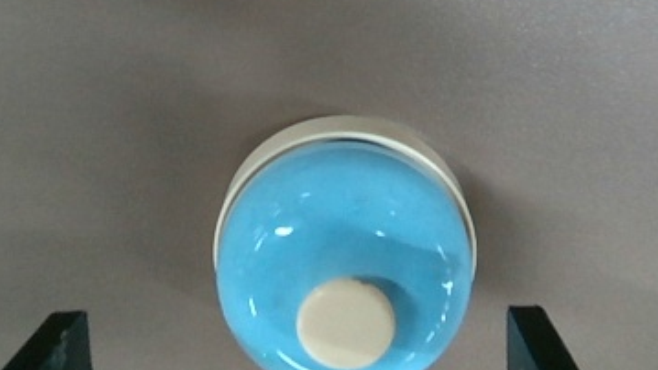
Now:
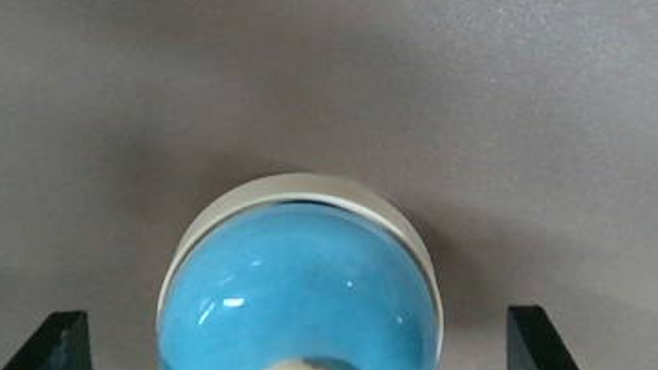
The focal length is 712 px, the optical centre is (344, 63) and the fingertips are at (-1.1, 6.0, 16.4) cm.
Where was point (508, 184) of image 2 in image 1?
[538, 130]
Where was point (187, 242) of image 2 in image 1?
[239, 179]
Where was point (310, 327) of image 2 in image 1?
[359, 250]
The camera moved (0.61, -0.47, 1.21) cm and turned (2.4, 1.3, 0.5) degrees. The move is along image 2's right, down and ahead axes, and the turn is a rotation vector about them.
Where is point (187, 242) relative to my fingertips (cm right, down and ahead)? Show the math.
Same point in image 1: (239, 179)
Lens distortion: small
Without the rotation = (239, 179) rotated by (-2.4, -1.3, -0.5) degrees = (223, 211)
Shift in x = 223 − 187 = 36 px
Pixels from centre = 223 − 344 = -121 px
Depth = (focal length × move right − pixels from centre × move ahead) ÷ shift = (712 × 0.61 − (-121) × 1.21) ÷ 36 = (434.32 − (-146.41)) ÷ 36 = 580.73 ÷ 36 = 16.1 cm
Right of the camera = (x − centre x) × depth ÷ focal length = (187 − 344) × 16.1 ÷ 712 = -3.6 cm
Down from the camera = (y − centre y) × depth ÷ focal length = (242 − 63) × 16.1 ÷ 712 = 4.0 cm
Offset = (right, down, depth) − fingertips = (-3.6, 4.0, 16.1) − (-1.1, 6.0, 16.4) = (-2.5, -2.0, -0.3) cm
Between the fingers? no
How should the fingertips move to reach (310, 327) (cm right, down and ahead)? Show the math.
Same point in image 1: (359, 250)
Lens distortion: small
Without the rotation = (359, 250) rotated by (-2.4, -1.3, -0.5) degrees = (345, 282)
Shift in y = 282 − 327 = -45 px
Pixels from centre = 282 − 63 = 219 px
Depth = (focal length × move down − pixels from centre × move ahead) ÷ shift = (712 × (-0.47) − 219 × 1.21) ÷ (-45) = (-334.64 − 264.99) ÷ (-45) = -599.63 ÷ (-45) = 13.3 cm
Right of the camera = (x − centre x) × depth ÷ focal length = (310 − 344) × 13.3 ÷ 712 = -0.6 cm
Down from the camera = (y − centre y) × depth ÷ focal length = (327 − 63) × 13.3 ÷ 712 = 4.9 cm
Offset = (right, down, depth) − fingertips = (-0.6, 4.9, 13.3) − (-1.1, 6.0, 16.4) = (0.5, -1.1, -3.1) cm
Between the fingers? maybe
